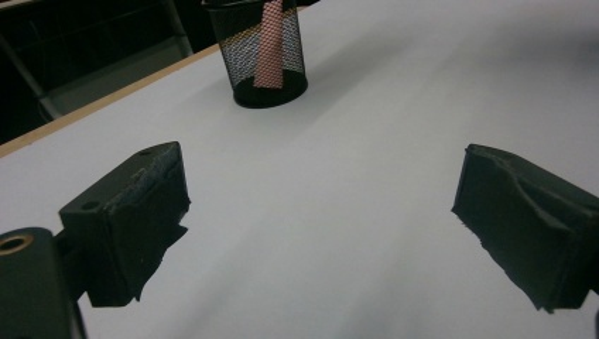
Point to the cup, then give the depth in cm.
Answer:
(266, 54), 28.4 cm

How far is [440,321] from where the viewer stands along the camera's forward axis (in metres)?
0.13

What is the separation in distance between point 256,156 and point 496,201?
0.641ft

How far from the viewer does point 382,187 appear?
20.2 cm

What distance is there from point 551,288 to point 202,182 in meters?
0.21

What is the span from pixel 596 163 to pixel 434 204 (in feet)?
0.35

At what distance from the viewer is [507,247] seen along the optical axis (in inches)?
2.96

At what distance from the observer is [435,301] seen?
139mm

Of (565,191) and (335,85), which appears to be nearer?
(565,191)

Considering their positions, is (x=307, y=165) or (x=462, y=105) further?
(x=462, y=105)

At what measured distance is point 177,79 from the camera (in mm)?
424

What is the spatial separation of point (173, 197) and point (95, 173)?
0.23 metres

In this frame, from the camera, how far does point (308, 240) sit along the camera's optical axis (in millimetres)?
178

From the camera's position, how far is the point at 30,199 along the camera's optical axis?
0.25 m

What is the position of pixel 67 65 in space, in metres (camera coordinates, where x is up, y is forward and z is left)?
(0.481, 1.405, 1.075)

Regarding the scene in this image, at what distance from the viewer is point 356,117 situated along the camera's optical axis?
27.3 centimetres

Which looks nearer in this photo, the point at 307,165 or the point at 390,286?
the point at 390,286

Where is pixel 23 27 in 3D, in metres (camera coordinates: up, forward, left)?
(0.592, 1.270, 1.150)
